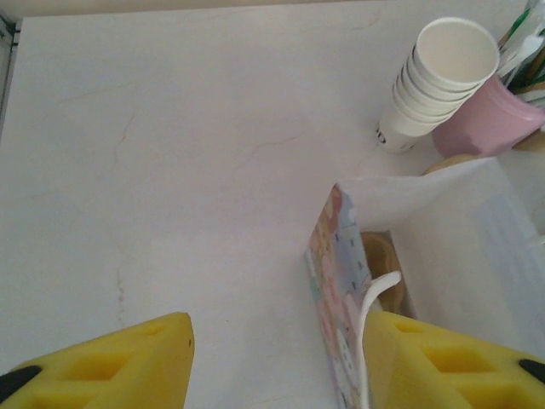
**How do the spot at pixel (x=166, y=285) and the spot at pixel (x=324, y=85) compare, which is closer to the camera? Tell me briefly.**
The spot at pixel (x=166, y=285) is closer to the camera.

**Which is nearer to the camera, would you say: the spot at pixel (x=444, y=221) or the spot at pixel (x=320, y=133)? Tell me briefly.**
Looks like the spot at pixel (x=444, y=221).

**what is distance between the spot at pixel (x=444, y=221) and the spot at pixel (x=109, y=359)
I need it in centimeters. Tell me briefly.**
Around 30.6 centimeters.

